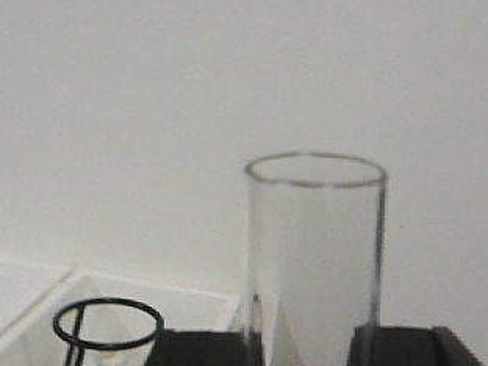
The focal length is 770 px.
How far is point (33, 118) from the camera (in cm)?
67.8
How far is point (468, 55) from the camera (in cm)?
62.3
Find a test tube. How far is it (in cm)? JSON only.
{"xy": [315, 280], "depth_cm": 11.8}
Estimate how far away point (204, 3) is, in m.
0.636
